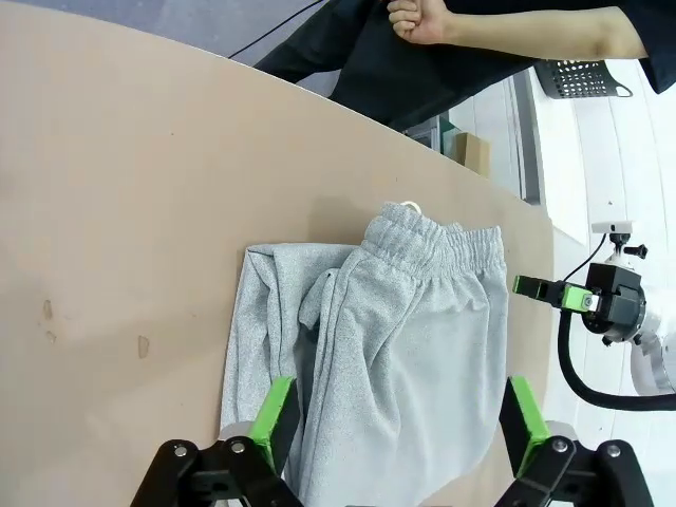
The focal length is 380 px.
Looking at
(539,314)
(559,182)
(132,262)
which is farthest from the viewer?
(559,182)

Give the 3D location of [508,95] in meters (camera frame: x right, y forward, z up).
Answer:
(0.877, 1.691, 0.831)

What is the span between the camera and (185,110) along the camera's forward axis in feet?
0.680

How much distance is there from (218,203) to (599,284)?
411 millimetres

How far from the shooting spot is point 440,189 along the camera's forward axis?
15.75 inches

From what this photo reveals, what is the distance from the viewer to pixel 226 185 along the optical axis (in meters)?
0.228

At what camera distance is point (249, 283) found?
9.35 inches

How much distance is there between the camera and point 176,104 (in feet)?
0.665

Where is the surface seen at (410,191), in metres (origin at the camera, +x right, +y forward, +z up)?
(0.071, 0.360, 0.064)

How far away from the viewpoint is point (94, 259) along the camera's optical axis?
172 mm

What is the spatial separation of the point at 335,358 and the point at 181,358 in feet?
0.309

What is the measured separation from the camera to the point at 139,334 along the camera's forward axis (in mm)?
188

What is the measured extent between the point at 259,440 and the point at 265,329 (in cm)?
14.3

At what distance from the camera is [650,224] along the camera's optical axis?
4.081 feet

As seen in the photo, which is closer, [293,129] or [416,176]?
[293,129]

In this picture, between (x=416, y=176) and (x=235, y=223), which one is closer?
(x=235, y=223)

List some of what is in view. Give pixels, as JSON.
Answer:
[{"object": "pants", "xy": [391, 348]}]

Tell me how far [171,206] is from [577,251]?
1719 mm
